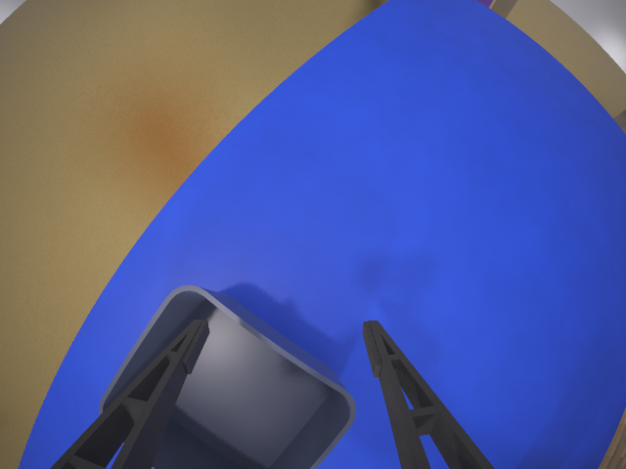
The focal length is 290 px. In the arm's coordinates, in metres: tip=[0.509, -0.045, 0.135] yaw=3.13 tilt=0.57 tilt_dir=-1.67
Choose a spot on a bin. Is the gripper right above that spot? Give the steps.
Bin: at (240, 391)
Going straight down, the gripper lands at: (287, 319)
Gap right in the image ≈ -0.038 m
Gap up in the image ≈ -0.060 m
Image right, in the arm's axes = (cos(yaw), sin(yaw)) = (cos(3.13), sin(3.13)) = (-1.000, 0.012)
Image up, in the arm's axes = (-sin(yaw), cos(yaw)) = (-0.012, -1.000)
Move = gap right · image right + gap up · image up = -0.038 · (-1.000, 0.012) + (-0.060) · (-0.012, -1.000) = (0.039, 0.060) m
Goal = tip + move = (0.509, -0.045) + (0.039, 0.060) = (0.548, 0.015) m
Distance to move = √(0.039² + 0.060²) = 0.072 m
Lined up (within 0.02 m)? 0.072 ≥ 0.02, so no
